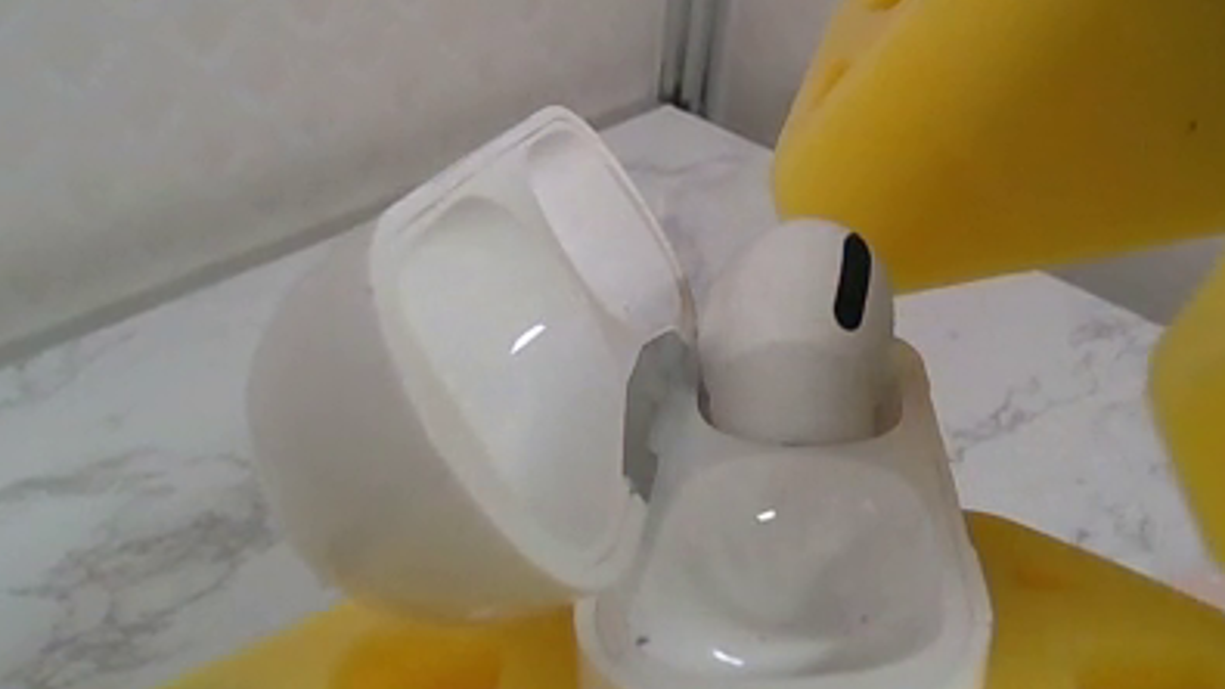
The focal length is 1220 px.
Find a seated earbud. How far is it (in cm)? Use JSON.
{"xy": [798, 315], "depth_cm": 8.7}
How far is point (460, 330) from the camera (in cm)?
6.8
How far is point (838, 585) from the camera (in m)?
0.065
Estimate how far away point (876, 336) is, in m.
0.088
